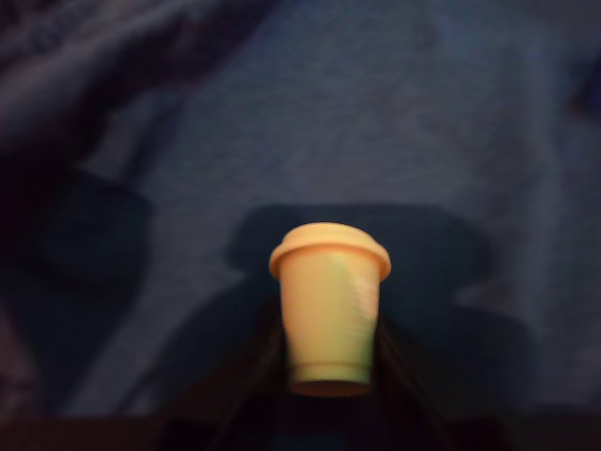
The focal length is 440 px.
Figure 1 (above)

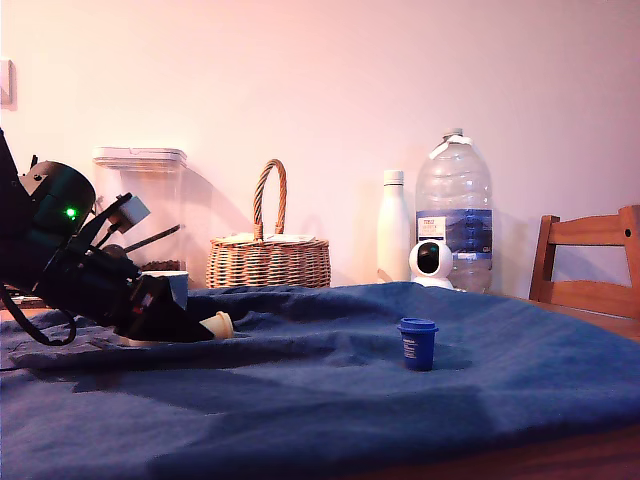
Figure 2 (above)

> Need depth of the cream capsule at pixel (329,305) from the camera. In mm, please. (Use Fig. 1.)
114
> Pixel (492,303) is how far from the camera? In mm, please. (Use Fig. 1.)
153
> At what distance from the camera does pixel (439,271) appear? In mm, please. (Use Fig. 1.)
160
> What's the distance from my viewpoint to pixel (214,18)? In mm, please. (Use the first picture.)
207
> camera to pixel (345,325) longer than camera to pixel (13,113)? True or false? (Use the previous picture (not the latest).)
False
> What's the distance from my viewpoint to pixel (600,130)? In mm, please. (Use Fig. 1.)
217
